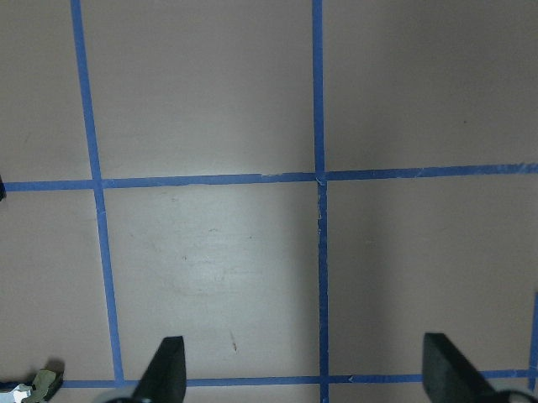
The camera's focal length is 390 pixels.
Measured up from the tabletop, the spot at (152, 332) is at 0.0 centimetres.
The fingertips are 26.7 centimetres off the tabletop.
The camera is 41.5 centimetres above the tabletop.
